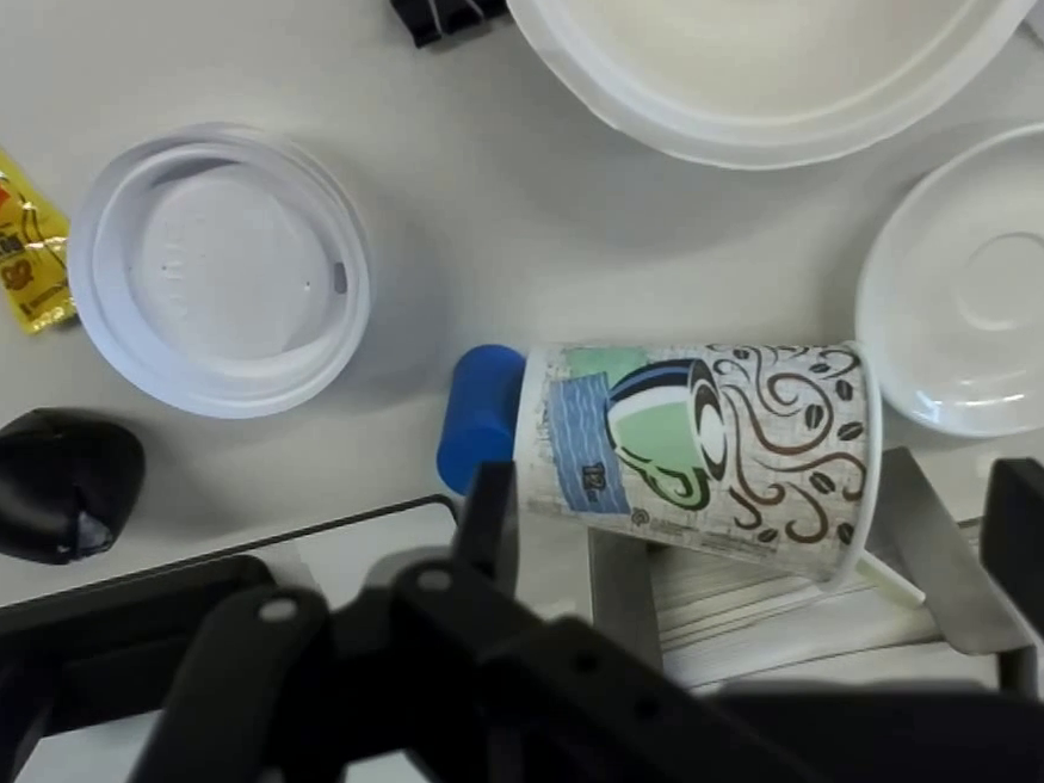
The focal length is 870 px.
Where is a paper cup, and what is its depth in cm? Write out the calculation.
Position in the image: (700, 455)
Opposite edges: (698, 346), (701, 550)
Span in pixels = √((701 - 698)² + (550 - 346)²) = 204 px
Physical span ≈ 6.6 cm
Depth = focal length × physical span / span in pixels = 870 × 6.6 / 204 = 28.1 cm
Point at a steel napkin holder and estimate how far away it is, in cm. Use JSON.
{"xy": [951, 562], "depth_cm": 31.1}
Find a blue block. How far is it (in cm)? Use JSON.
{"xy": [481, 414], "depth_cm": 28.5}
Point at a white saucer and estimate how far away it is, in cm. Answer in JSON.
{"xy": [1026, 281], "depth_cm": 33.2}
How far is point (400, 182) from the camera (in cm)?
30.4
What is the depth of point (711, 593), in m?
0.339
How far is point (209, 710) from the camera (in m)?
0.091
